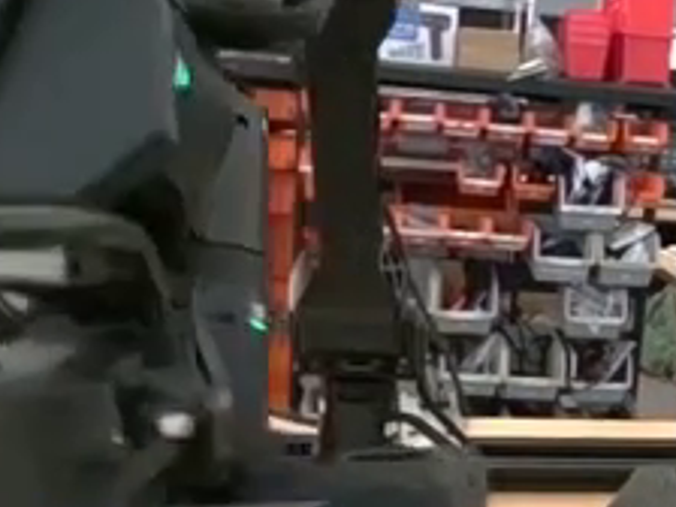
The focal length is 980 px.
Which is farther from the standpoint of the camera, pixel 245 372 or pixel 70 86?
pixel 245 372

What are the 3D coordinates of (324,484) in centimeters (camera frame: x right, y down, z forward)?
(-0.3, 6.1, 26.3)

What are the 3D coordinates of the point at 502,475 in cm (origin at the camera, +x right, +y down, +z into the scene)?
(12.2, 16.6, 71.5)

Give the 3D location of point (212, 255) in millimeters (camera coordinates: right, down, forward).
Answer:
(-33, 1, 289)

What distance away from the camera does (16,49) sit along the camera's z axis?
0.758ft

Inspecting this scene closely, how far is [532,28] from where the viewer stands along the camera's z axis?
7.749 feet

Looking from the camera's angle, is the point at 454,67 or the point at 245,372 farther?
the point at 454,67

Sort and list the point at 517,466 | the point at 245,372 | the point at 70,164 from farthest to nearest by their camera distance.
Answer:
the point at 517,466 > the point at 245,372 > the point at 70,164

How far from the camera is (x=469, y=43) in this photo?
2414mm

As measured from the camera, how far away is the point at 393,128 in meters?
2.395

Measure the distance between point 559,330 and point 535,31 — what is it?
0.723 m

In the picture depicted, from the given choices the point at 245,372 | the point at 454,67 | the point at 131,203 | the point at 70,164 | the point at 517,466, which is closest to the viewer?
the point at 70,164

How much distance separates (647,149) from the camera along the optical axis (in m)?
2.264

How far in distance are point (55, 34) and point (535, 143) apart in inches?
84.96

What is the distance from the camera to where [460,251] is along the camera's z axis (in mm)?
2361

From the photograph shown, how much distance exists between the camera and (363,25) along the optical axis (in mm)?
584

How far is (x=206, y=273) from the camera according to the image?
0.940 ft

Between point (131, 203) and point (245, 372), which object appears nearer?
point (131, 203)

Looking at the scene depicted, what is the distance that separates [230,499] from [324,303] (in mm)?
385

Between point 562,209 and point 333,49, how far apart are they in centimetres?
179.2

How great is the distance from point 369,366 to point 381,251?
9.9 centimetres

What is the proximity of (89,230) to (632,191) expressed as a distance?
7.174 feet

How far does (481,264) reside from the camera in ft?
7.784
